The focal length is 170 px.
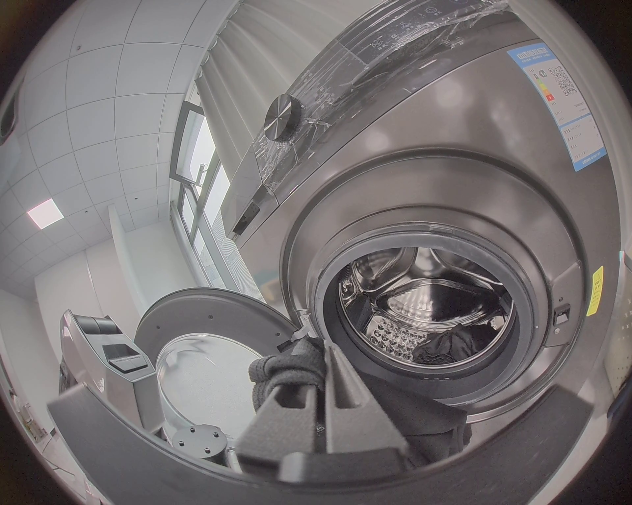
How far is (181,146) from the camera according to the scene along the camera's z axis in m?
1.784

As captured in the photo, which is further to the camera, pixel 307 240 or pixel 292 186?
pixel 307 240

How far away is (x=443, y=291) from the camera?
0.413 m

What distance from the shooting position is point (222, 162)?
1151 mm

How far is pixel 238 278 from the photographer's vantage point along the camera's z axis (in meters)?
2.364

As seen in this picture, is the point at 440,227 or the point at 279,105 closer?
the point at 440,227

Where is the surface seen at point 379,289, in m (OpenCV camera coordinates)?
(0.208, 0.125, 0.543)

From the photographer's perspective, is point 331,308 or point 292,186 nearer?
point 292,186

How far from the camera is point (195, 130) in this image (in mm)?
1662

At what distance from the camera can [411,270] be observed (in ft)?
1.450

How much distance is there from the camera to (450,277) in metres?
0.378

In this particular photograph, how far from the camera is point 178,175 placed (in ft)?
7.128

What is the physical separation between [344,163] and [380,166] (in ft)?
0.117

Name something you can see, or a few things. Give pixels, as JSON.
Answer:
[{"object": "dark cloth", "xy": [283, 371]}]

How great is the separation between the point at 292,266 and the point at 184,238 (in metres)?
3.886

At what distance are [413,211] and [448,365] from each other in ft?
1.041

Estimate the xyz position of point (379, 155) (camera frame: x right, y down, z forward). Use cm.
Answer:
(5.8, -8.9, 13.9)

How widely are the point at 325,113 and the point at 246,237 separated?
0.268 m
